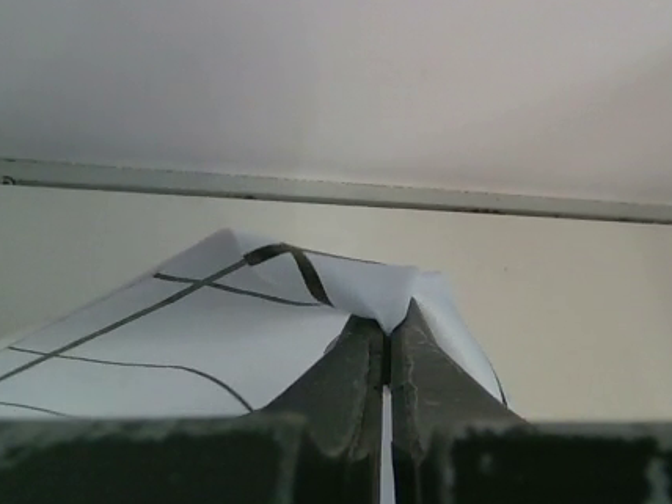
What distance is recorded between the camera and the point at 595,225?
72.0 centimetres

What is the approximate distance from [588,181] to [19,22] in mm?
586

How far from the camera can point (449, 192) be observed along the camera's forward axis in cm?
69.8

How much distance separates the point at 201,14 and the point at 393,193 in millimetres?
298

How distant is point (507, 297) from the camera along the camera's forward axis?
0.652 meters

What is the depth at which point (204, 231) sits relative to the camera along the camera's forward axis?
0.618m

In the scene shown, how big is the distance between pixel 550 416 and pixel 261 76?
16.88 inches

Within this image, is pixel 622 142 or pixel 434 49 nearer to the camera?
pixel 434 49

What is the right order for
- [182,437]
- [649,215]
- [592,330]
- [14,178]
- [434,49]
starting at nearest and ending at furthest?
[182,437] < [434,49] < [14,178] < [592,330] < [649,215]

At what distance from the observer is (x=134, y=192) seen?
62.6 cm

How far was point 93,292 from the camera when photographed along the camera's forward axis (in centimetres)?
57.3

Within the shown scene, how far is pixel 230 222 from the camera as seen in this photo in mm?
629

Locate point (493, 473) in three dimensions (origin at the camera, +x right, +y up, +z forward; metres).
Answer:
(0.008, -0.012, 0.032)

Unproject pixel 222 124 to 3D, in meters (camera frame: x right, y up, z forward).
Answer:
(-0.105, 0.119, 0.579)

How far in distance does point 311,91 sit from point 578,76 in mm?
241

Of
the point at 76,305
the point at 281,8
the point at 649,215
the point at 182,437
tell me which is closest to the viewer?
the point at 182,437

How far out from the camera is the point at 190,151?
61.7 centimetres

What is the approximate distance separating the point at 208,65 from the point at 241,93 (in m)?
0.042

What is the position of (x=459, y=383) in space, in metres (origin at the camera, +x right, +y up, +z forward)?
(0.018, -0.020, 0.090)

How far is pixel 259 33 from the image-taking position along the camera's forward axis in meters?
0.478

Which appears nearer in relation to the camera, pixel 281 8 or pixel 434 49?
pixel 281 8

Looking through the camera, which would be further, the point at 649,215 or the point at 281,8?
the point at 649,215

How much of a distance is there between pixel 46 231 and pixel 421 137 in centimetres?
36.5
